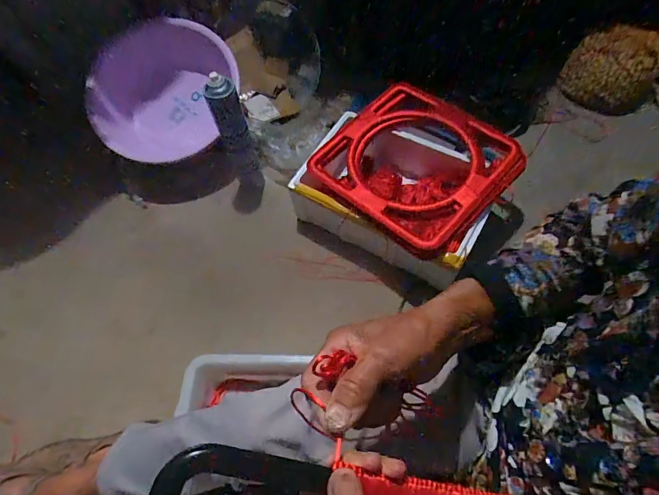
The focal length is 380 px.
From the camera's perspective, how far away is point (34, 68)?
879 mm

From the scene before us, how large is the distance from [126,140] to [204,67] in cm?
28.7

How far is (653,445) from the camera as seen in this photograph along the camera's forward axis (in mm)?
224

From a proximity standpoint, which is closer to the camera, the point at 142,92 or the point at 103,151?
the point at 103,151

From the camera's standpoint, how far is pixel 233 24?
0.960m

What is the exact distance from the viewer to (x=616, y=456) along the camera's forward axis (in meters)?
0.248

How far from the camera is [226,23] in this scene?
993 mm

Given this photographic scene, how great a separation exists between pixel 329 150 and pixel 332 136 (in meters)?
0.043

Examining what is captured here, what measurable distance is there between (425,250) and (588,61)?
620mm

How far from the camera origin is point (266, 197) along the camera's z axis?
97.2 centimetres

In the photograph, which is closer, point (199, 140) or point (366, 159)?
point (366, 159)

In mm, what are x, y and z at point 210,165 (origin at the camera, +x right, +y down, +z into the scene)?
(-297, -205, 942)

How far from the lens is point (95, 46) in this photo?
0.932 meters

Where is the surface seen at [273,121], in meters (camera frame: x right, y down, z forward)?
(-0.148, -0.334, 1.011)

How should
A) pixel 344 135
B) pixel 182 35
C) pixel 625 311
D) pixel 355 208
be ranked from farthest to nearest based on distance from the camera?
1. pixel 182 35
2. pixel 344 135
3. pixel 355 208
4. pixel 625 311

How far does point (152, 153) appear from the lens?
105.7 centimetres

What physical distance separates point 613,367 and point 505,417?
12.6 cm

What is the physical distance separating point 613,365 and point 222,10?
107.0 centimetres

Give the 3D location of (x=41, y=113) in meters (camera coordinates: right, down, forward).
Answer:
(-0.643, -0.298, 0.847)

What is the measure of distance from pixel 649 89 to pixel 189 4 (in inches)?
45.83

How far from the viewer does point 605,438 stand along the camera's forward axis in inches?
10.18

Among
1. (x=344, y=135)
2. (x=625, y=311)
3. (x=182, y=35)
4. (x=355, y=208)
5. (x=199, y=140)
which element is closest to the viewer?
(x=625, y=311)

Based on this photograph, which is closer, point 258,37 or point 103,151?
point 103,151
